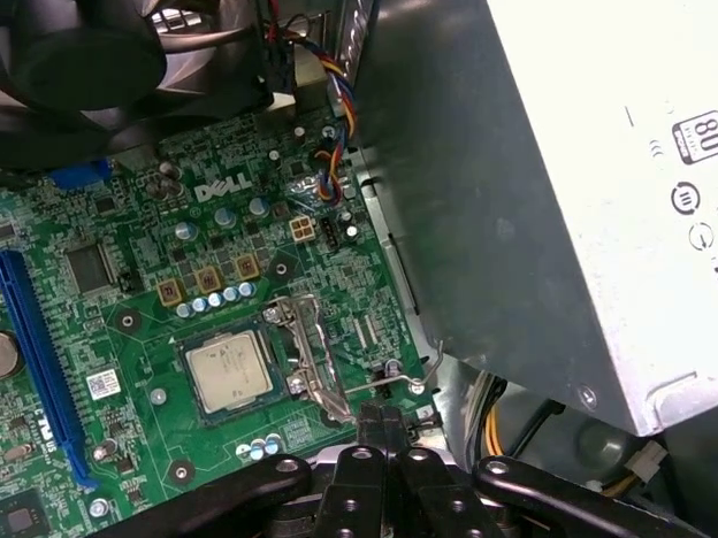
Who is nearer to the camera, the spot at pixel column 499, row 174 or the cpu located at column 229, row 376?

The spot at pixel column 499, row 174.

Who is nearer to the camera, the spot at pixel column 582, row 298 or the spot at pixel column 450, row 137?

The spot at pixel column 582, row 298.

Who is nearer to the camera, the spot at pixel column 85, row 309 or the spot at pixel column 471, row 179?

The spot at pixel column 471, row 179.

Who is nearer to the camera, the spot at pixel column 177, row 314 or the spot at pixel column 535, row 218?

The spot at pixel column 535, row 218.

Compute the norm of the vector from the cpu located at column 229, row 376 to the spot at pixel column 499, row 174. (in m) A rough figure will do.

0.16 m.

